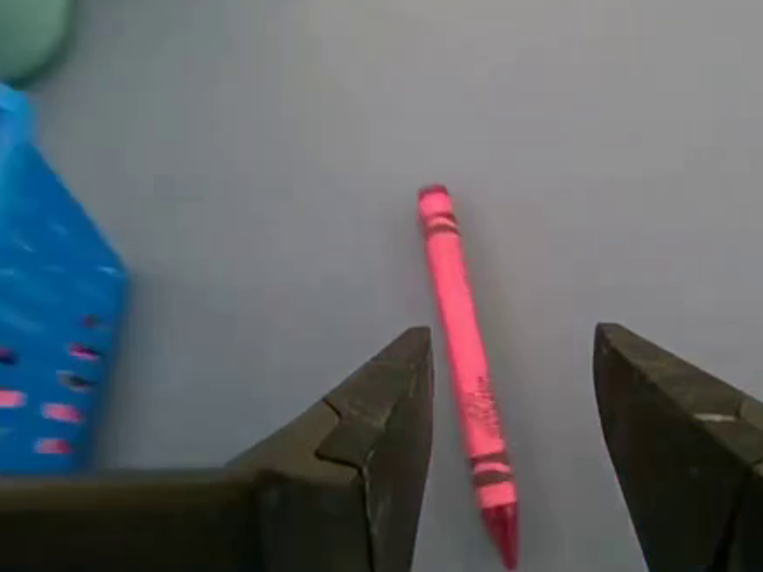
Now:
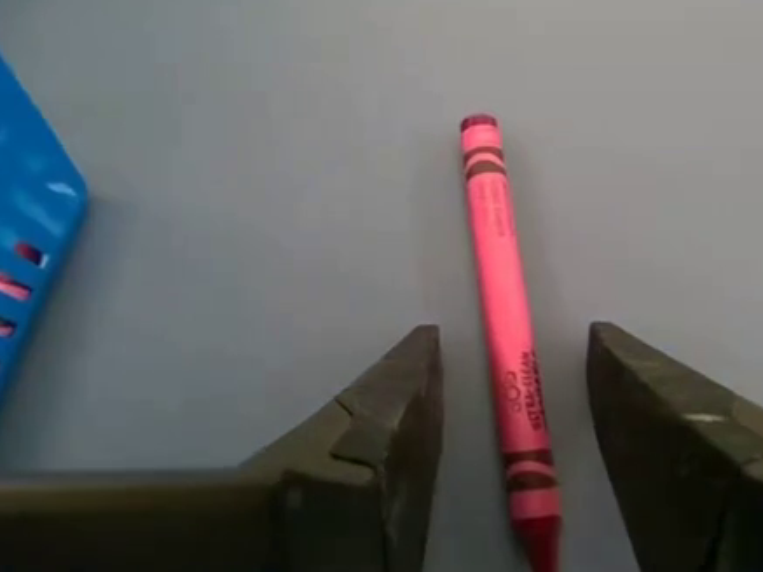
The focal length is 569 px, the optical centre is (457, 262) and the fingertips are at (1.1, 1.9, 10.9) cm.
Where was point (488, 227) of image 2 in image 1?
[445, 276]
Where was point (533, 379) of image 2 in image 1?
[488, 397]
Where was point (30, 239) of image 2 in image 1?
[93, 313]
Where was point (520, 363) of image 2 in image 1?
[477, 385]
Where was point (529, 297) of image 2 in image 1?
[482, 331]
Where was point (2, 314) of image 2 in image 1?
[84, 382]
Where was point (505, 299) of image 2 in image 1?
[462, 333]
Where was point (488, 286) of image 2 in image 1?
[448, 324]
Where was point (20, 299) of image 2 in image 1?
[92, 362]
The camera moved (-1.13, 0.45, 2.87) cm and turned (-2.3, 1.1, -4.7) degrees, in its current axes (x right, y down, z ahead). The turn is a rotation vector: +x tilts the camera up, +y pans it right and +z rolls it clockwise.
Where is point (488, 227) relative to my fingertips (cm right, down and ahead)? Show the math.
Match in image 1: (445, 276)
Lens distortion: small
With the camera's turn undone = (445, 276) rotated by (2.3, -1.1, 4.7) degrees = (434, 252)
Shift in x = 434 - 488 = -54 px
Pixels from centre = 434 - 457 = -23 px
Depth = (focal length * move right - pixels from centre * move ahead) / shift = (569 * (-1.13) - (-23) * 2.87) / (-54) = (-642.97 - (-66.01)) / (-54) = -576.96 / (-54) = 10.7 cm
Right of the camera = (x - centre x) * depth / focal length = (488 - 457) * 10.7 / 569 = 0.6 cm
Down from the camera = (y - centre y) * depth / focal length = (227 - 262) * 10.7 / 569 = -0.7 cm
From the fingertips = (right, down, depth) - fingertips = (0.6, -0.7, 10.7) - (1.1, 1.9, 10.9) = (-0.5, -2.6, -0.2) cm
If I closed now, would that point be between the fingertips? no
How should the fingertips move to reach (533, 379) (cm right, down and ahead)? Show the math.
Match in image 1: (488, 397)
Lens distortion: small
With the camera's turn undone = (488, 397) rotated by (2.3, -1.1, 4.7) degrees = (467, 375)
Shift in x = 467 - 533 = -66 px
Pixels from centre = 467 - 457 = 10 px
Depth = (focal length * move right - pixels from centre * move ahead) / shift = (569 * (-1.13) - 10 * 2.87) / (-66) = (-642.97 - 28.7) / (-66) = -671.67 / (-66) = 10.2 cm
Right of the camera = (x - centre x) * depth / focal length = (533 - 457) * 10.2 / 569 = 1.4 cm
Down from the camera = (y - centre y) * depth / focal length = (379 - 262) * 10.2 / 569 = 2.1 cm
From the fingertips = (right, down, depth) - fingertips = (1.4, 2.1, 10.2) - (1.1, 1.9, 10.9) = (0.3, 0.2, -0.7) cm
If I closed now, would that point be between the fingertips? yes
